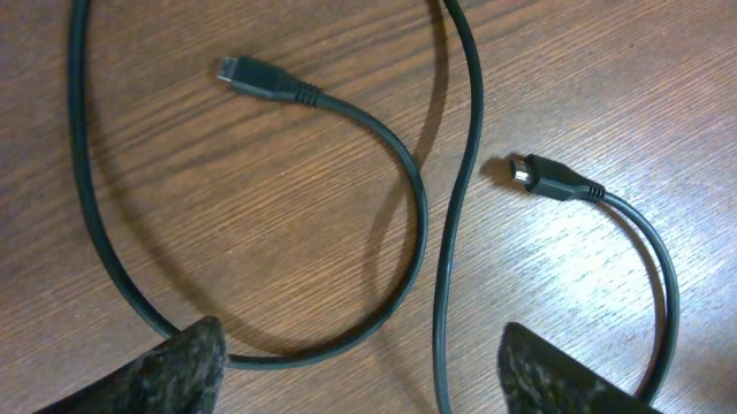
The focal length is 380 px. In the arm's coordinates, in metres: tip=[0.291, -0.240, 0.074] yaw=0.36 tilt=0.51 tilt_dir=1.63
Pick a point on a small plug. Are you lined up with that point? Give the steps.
Small plug: at (548, 178)
Spot straight below the gripper: (337, 282)
Error right in the image ~ 0.099 m
Error up in the image ~ 0.051 m
Image right, in the arm's axes = (cos(yaw), sin(yaw)) = (cos(0.36), sin(0.36)) = (0.936, 0.352)
Image up, in the arm's axes = (-sin(yaw), cos(yaw)) = (-0.352, 0.936)
Move = error right * image right + error up * image up = 0.099 * (0.936, 0.352) + 0.051 * (-0.352, 0.936) = (0.075, 0.083) m
New position = tip + move = (0.291, -0.240) + (0.075, 0.083) = (0.366, -0.157) m
Length of the move = sqrt(0.075**2 + 0.083**2) = 0.112 m
Lined up (within 0.02 m)? 0.112 >= 0.02, so no
